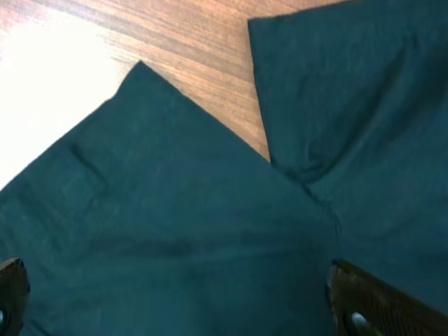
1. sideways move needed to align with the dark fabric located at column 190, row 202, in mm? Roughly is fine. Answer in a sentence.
The arm's lateral step to align the jaws with the dark fabric located at column 190, row 202 is 11 millimeters to the right.
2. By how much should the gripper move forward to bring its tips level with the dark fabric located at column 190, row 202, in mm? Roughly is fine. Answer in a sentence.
Along the tool axis, the dark fabric located at column 190, row 202 sits beyond the tool tip by 184 millimeters.
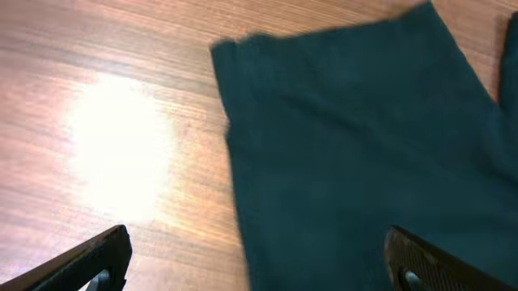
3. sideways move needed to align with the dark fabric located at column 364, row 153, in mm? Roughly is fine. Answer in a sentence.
The arm's lateral step to align the jaws with the dark fabric located at column 364, row 153 is 110 millimeters to the right.
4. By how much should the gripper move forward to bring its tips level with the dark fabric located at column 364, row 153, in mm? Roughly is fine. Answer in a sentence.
Along the tool axis, the dark fabric located at column 364, row 153 sits beyond the tool tip by 170 millimeters.
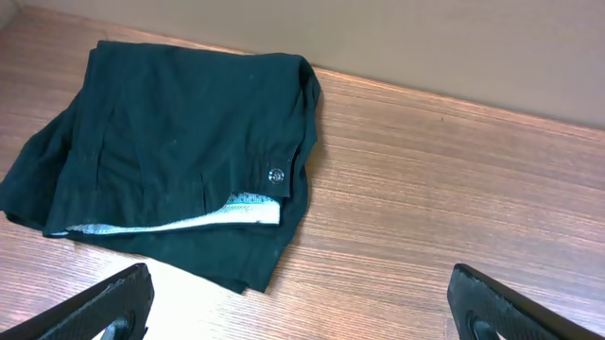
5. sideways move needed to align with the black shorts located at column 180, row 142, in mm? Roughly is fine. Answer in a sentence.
The arm's lateral step to align the jaws with the black shorts located at column 180, row 142 is 132 millimeters to the left.
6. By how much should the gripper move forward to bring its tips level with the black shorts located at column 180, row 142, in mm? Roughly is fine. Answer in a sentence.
Along the tool axis, the black shorts located at column 180, row 142 sit beyond the tool tip by 238 millimeters.
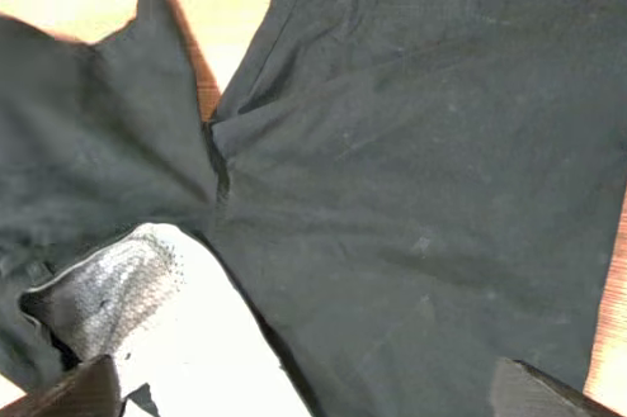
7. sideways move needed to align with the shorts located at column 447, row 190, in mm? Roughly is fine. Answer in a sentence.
The arm's lateral step to align the jaws with the shorts located at column 447, row 190 is 85 millimeters to the right.
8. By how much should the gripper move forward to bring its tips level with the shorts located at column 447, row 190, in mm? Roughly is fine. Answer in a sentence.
Along the tool axis, the shorts located at column 447, row 190 sit beyond the tool tip by 183 millimeters.
